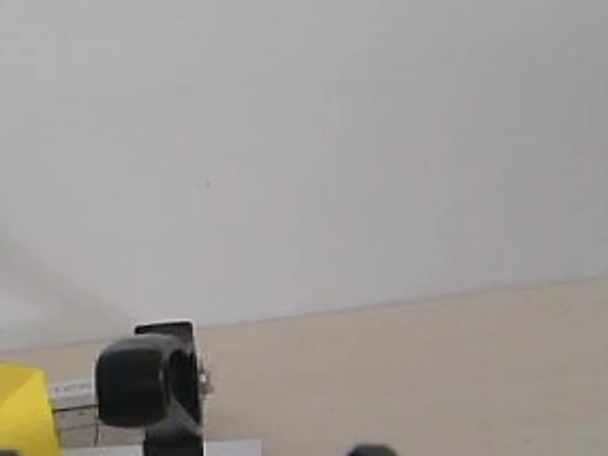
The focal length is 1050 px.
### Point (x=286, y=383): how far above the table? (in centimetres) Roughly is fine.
0 cm

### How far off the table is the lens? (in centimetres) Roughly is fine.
31 cm

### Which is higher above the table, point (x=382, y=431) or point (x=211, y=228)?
point (x=211, y=228)

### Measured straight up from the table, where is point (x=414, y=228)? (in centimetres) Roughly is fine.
6 cm

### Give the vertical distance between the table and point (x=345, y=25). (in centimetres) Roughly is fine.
20 cm

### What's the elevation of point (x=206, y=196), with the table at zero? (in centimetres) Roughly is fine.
10 cm

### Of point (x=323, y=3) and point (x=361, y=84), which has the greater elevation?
point (x=323, y=3)

